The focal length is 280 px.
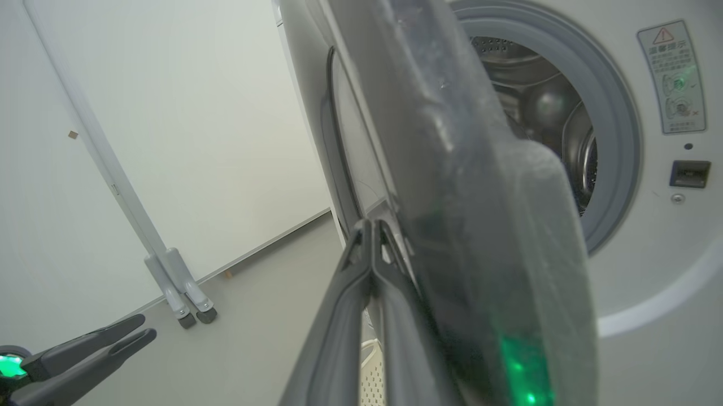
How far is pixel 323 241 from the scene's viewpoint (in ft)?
4.038

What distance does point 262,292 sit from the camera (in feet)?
3.218

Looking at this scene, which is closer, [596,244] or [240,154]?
[596,244]

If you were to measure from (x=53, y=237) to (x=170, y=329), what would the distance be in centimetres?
42.8

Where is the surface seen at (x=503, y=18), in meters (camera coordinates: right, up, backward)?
(0.112, 0.161, -0.215)

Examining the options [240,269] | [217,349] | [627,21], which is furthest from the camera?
[240,269]

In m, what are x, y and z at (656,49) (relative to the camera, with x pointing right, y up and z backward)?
(0.190, 0.111, -0.168)

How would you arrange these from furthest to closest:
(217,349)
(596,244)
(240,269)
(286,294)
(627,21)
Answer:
(240,269), (286,294), (217,349), (596,244), (627,21)

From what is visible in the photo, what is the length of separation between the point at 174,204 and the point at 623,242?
42.49 inches

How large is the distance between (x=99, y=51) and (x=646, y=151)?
1.143 m

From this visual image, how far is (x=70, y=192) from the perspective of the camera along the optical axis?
0.751 meters

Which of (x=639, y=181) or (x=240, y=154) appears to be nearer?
(x=639, y=181)

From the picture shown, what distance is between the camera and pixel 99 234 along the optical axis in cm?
80.9

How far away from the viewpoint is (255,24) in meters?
0.929

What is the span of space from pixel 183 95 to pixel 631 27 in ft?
3.404

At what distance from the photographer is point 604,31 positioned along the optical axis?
18.5 centimetres

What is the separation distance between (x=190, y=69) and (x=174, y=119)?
163 mm

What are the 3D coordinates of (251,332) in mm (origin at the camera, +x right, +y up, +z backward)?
(-325, -326, -799)

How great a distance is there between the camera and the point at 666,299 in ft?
0.706

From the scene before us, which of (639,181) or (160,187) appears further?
(160,187)

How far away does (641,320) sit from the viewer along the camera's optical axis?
0.764 feet

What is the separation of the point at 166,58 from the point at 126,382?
938mm

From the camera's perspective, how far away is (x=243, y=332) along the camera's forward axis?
0.802m
